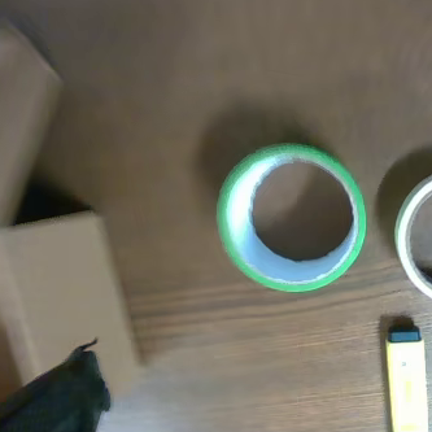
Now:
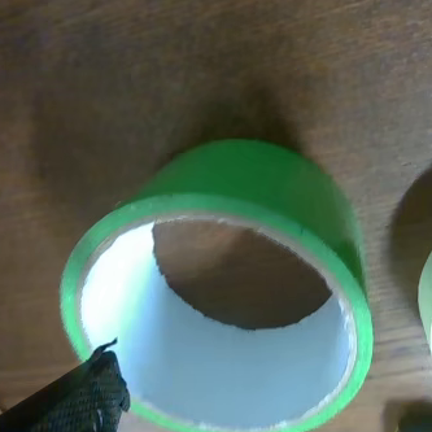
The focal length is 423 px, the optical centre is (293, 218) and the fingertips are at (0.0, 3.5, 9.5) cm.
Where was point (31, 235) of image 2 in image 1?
[186, 201]
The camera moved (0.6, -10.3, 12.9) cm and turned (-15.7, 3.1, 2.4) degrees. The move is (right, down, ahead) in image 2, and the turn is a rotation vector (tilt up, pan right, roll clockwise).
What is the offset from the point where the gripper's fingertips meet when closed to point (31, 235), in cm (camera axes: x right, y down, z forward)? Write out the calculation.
Match in image 1: (186, 201)
Lens distortion: small
Without the rotation = (186, 201) rotated by (15.7, -3.1, -2.4) degrees = (152, 85)
Parallax in y = 85 - 235 = -150 px
Pixels from centre = 85 - 218 = -133 px
Depth = (focal length * move down - pixels from centre * move ahead) / parallax = (423 * (-10.3) - (-133) * 12.9) / (-150) = (-4356.9 - (-1715.7)) / (-150) = -2641.2 / (-150) = 17.6 cm
Right of the camera = (x - centre x) * depth / focal length = (31 - 293) * 17.6 / 423 = -10.9 cm
Down from the camera = (y - centre y) * depth / focal length = (235 - 218) * 17.6 / 423 = 0.7 cm
From the fingertips = (right, down, depth) - fingertips = (-10.9, 0.7, 17.6) - (0.0, 3.5, 9.5) = (-10.9, -2.8, 8.1) cm
Between the fingers? no
